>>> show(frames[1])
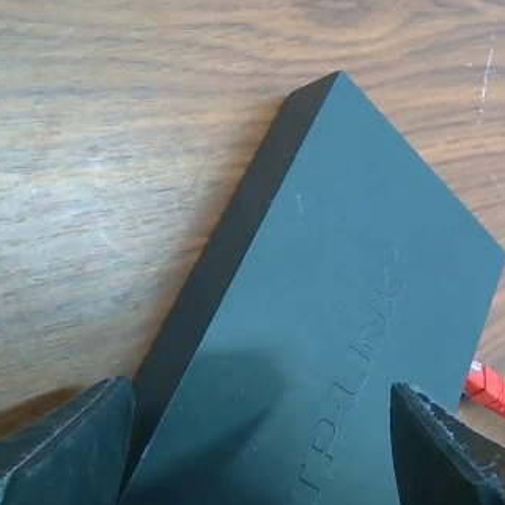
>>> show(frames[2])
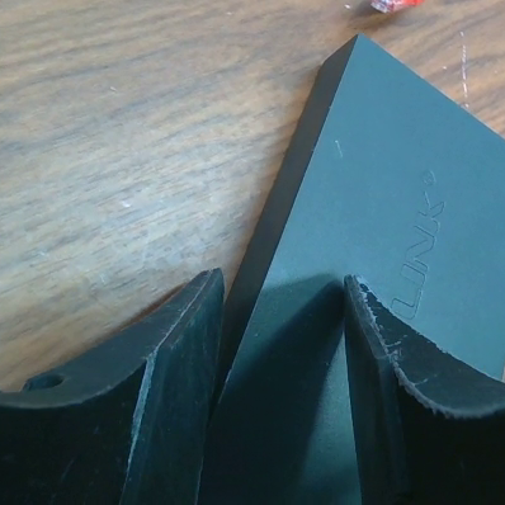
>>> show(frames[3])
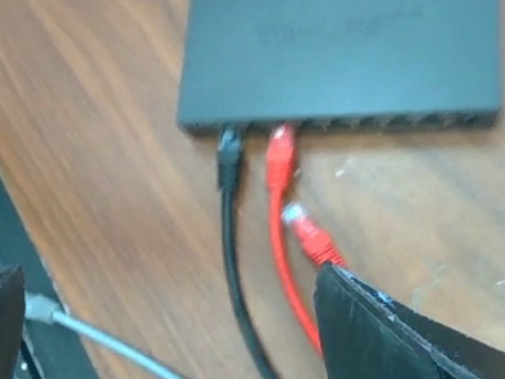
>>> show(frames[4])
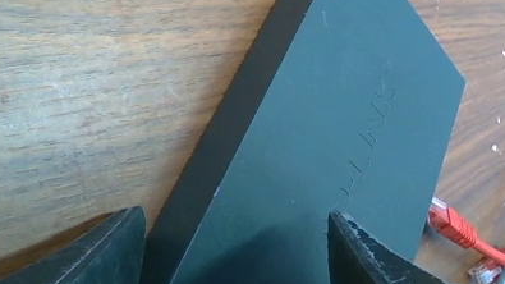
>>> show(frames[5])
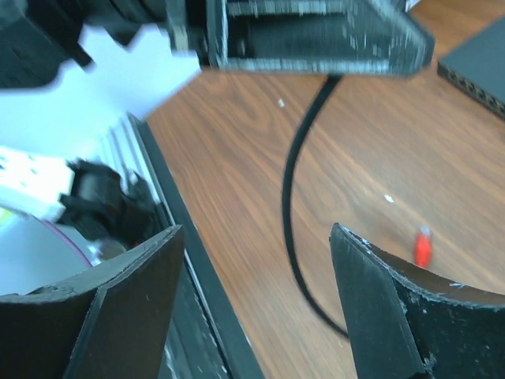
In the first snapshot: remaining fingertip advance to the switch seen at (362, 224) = 5.7 cm
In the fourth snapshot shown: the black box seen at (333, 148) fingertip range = 4.8 cm
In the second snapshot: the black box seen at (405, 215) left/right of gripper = right
